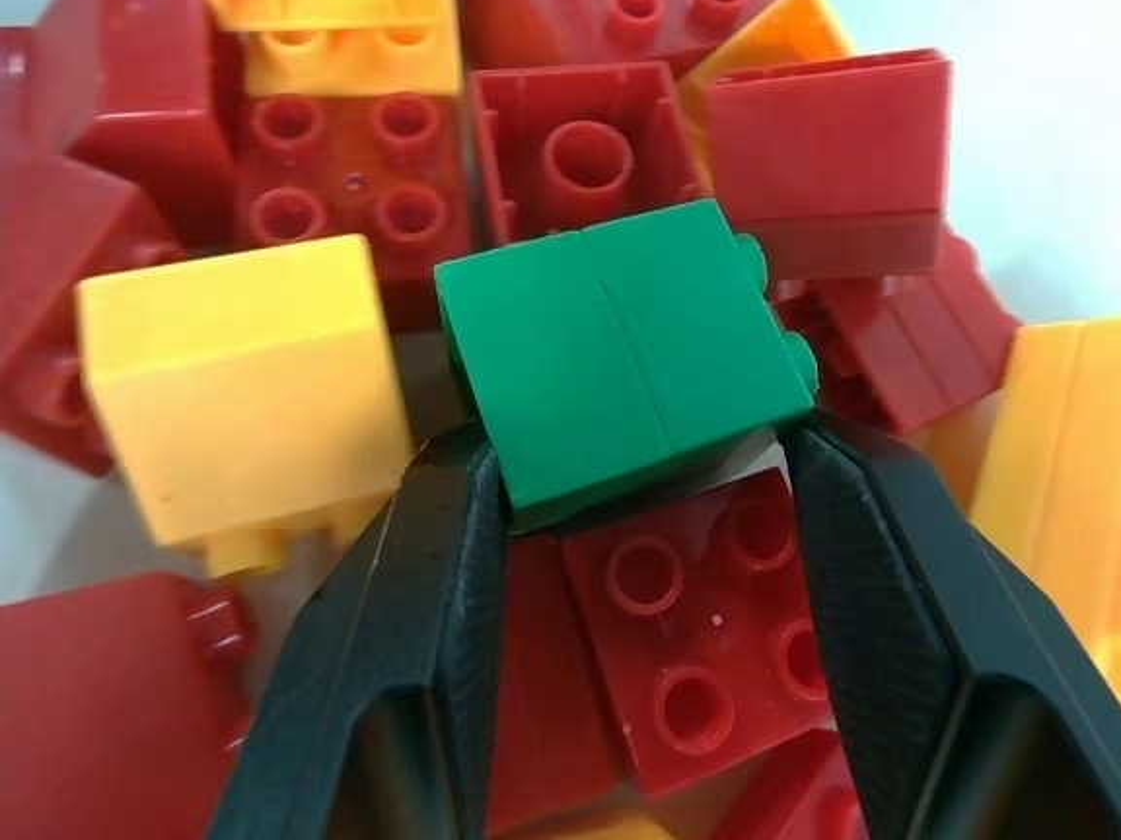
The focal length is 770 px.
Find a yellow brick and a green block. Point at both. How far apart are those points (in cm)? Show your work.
Yellow brick: pixel (242, 389), depth ≈ 8.3 cm
Green block: pixel (617, 356), depth ≈ 8.7 cm
Difference across the image ≈ 4.1 cm
Depth difference = 8.7 - 8.3 = 0.4 cm
Total distance = √(difference across the image² + depth difference²) = √(4.1² + 0.4²) = 4.1 cm
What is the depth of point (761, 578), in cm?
9.6
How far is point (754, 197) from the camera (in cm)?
10.4
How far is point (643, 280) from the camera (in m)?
0.09
